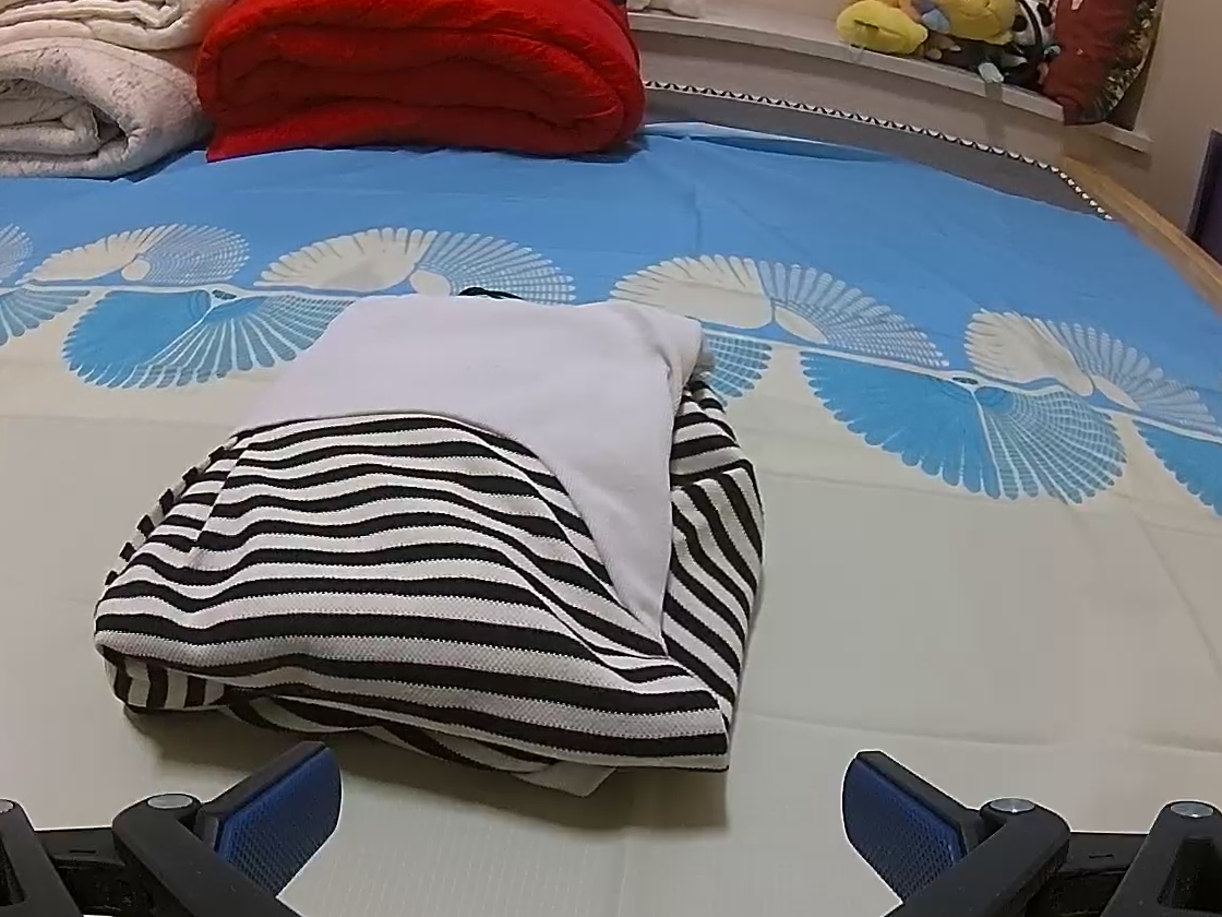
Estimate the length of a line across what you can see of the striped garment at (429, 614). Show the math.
Actual size ≈ 14.1 cm
Edge pixels: (424, 416), (434, 754)
Size in the image = √((434 − 424)² + (754 − 416)²) = 338 px
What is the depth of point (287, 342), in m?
0.565
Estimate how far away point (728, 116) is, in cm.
116.6
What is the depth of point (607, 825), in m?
0.302
